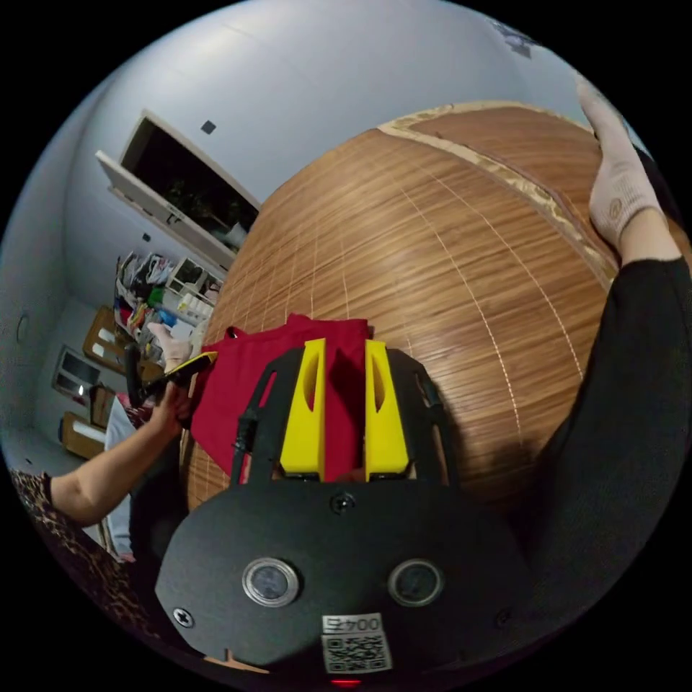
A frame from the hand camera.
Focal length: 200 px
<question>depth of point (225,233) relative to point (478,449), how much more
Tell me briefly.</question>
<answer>Something like 207.7 centimetres.</answer>
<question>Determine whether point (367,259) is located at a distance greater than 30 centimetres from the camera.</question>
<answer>No</answer>
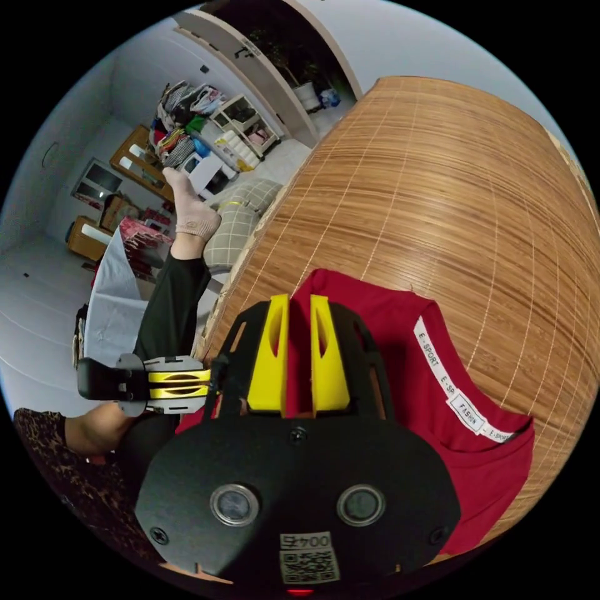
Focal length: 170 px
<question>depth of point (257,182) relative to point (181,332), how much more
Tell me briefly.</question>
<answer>Something like 13.2 centimetres.</answer>
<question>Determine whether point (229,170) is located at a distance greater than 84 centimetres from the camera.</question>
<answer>Yes</answer>
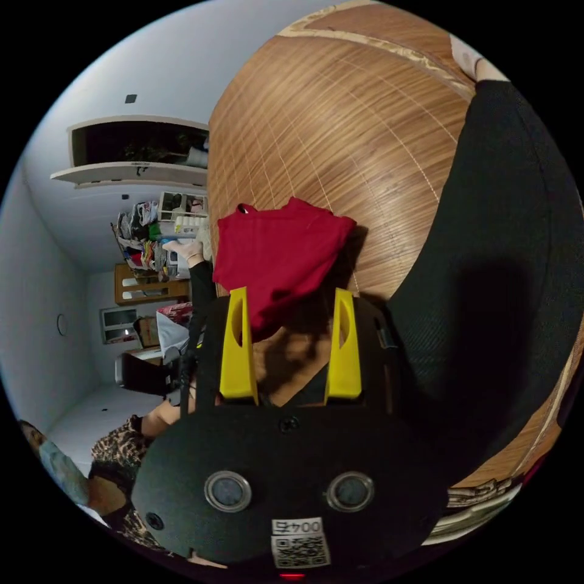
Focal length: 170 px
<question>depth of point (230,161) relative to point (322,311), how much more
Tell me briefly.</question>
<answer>Something like 16.8 centimetres.</answer>
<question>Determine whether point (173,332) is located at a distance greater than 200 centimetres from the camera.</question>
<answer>No</answer>
